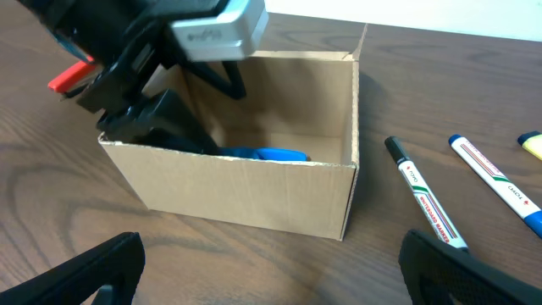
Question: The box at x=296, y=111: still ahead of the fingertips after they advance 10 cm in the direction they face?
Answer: yes

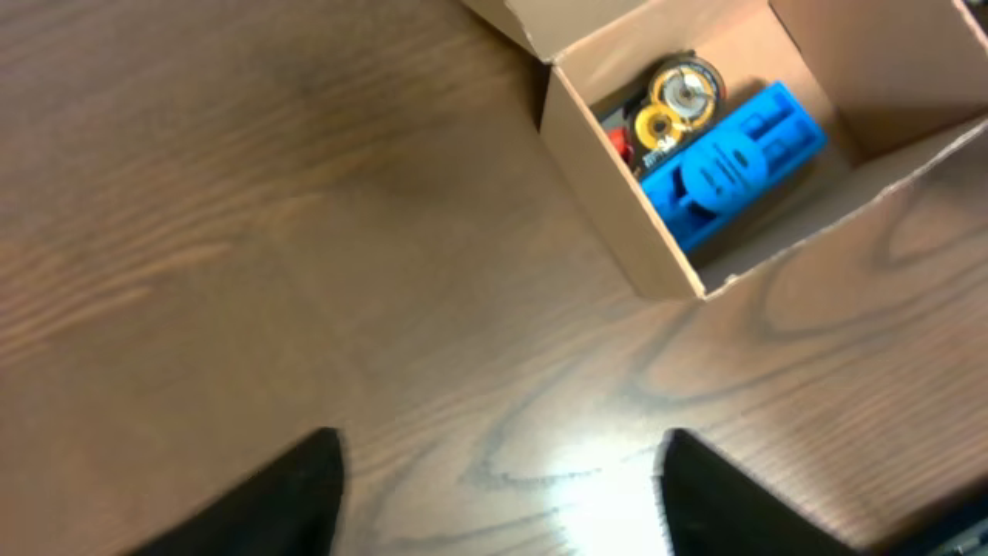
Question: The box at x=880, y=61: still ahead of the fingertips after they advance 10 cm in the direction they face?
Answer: yes

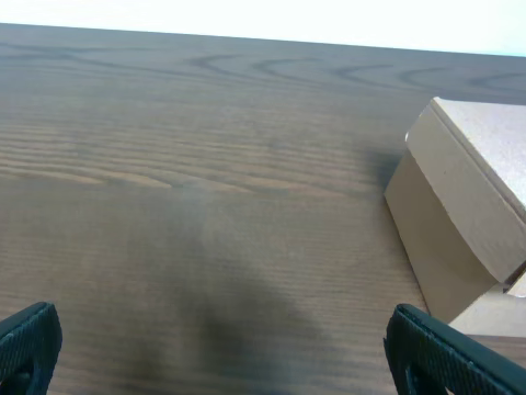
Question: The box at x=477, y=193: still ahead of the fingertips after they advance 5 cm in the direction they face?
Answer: yes

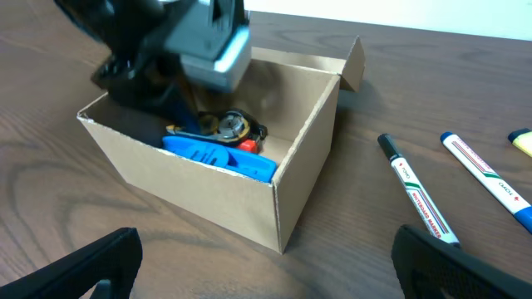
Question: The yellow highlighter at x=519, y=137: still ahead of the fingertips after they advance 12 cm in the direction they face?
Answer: yes

